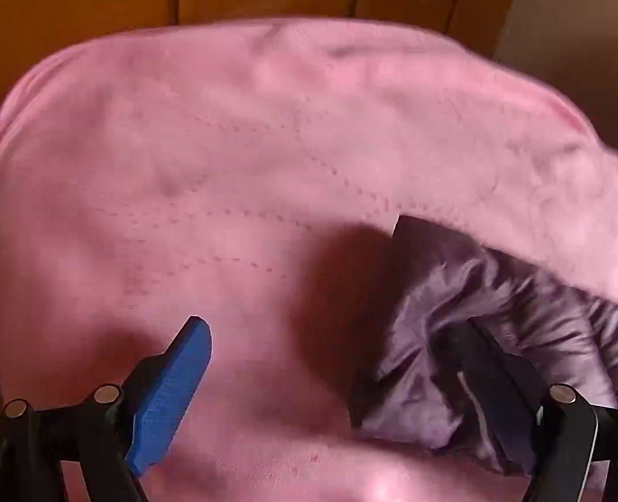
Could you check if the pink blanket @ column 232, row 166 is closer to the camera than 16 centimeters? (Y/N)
N
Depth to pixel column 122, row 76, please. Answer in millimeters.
245 millimeters.
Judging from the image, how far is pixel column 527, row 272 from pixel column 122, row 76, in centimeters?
Estimated: 32.7 centimeters.
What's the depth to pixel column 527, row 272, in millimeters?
It's about 163 millimeters away.
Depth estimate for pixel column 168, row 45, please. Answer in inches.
It's about 10.5 inches away.
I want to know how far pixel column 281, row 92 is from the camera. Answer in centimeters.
Estimated at 26.1 centimeters.
